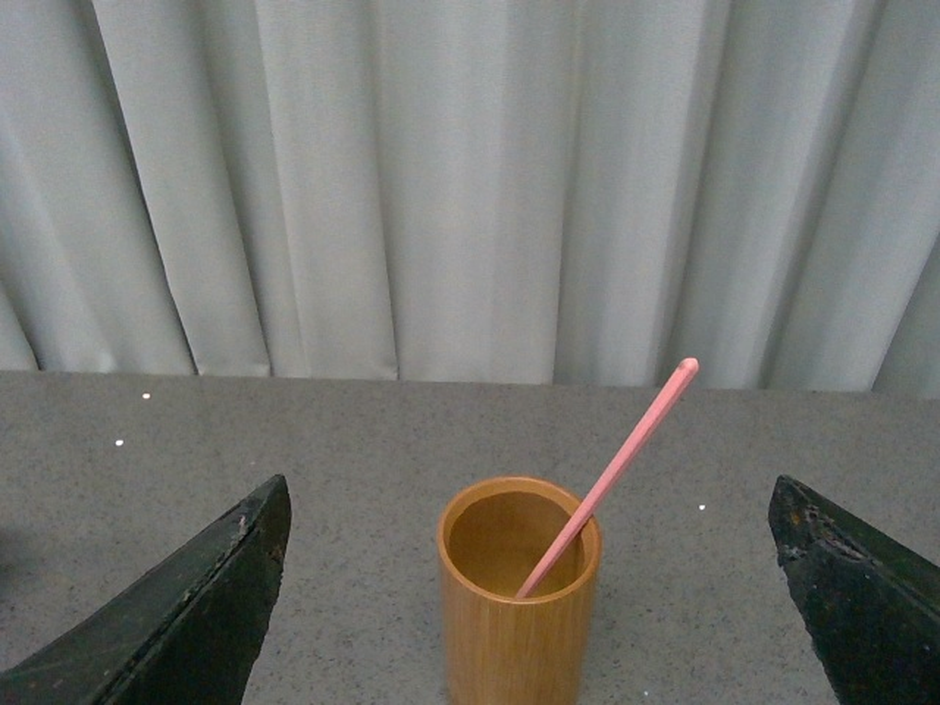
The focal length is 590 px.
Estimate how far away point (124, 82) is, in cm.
47.7
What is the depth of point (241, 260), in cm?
58.6
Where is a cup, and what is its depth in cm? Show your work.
Position in the image: (514, 649)
Edge pixels: (442, 591), (594, 591)
Apparent size = 594 - 442 = 152 px
Real size ≈ 7.3 cm
Depth = focal length * real size / apparent size = 590 * 7.3 / 152 = 28.3 cm
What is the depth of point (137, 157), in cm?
50.9
